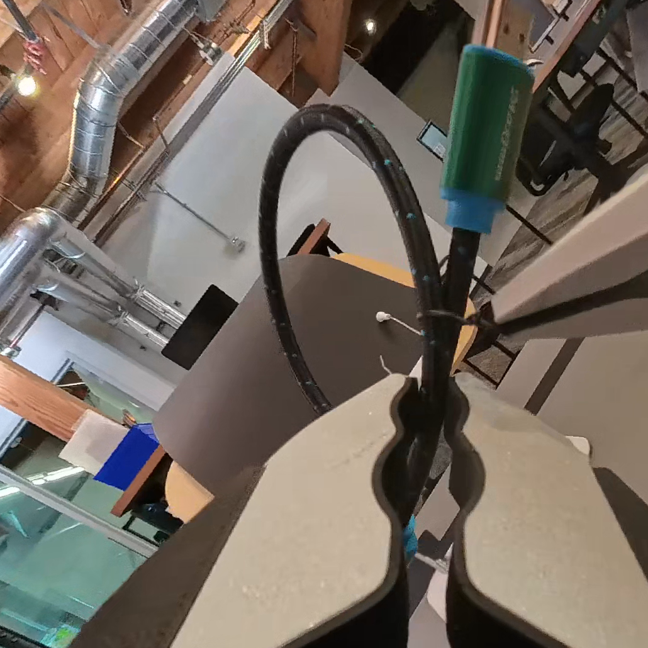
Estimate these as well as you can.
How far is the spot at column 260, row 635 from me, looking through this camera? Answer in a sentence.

The distance from the camera to the spot at column 260, row 635 comes out to 2.4 in.

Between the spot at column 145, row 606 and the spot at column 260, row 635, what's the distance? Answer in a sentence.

A straight line from the spot at column 145, row 606 to the spot at column 260, row 635 would be 0.7 in long.

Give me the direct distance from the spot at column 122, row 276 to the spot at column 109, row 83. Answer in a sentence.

In the real scene, the spot at column 122, row 276 and the spot at column 109, row 83 are separated by 53.6 in, point to point.

